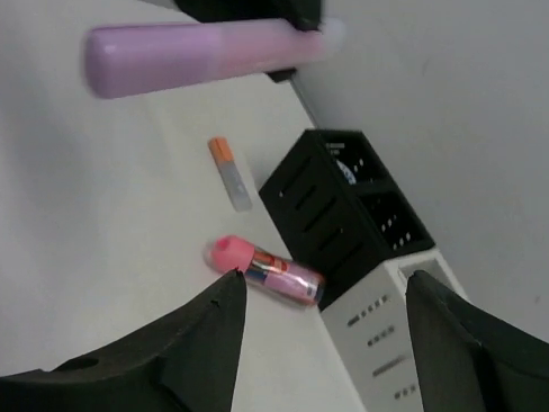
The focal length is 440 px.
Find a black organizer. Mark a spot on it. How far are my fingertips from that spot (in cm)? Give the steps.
Where the fingertips would meet: at (326, 285), depth ≈ 14.9 cm
Black organizer: at (340, 212), depth ≈ 51.0 cm
Ahead = object depth - fingertip depth = 51.0 - 14.9 = 36.1 cm
Right of the fingertips ≈ 1.0 cm
Down from the fingertips ≈ -3.1 cm
Distance = √(ahead² + right² + down²) = √(36.1² + 1.0² + (-3.1)²) = 36.2 cm
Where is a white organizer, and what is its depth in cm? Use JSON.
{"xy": [367, 324], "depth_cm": 49.6}
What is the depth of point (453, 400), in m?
0.096
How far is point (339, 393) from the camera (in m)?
0.493
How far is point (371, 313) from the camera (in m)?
0.489
